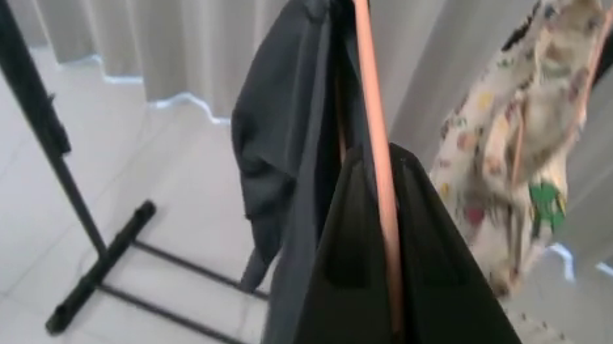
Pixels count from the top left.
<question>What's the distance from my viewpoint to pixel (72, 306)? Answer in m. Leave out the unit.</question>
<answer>1.080</answer>
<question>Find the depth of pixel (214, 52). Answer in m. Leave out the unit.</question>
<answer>1.330</answer>
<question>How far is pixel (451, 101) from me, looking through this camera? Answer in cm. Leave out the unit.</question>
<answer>109.9</answer>
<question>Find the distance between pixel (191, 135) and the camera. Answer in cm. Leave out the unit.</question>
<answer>149.6</answer>
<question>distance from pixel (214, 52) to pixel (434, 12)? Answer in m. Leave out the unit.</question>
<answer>0.692</answer>
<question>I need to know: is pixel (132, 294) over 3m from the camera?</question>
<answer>No.</answer>
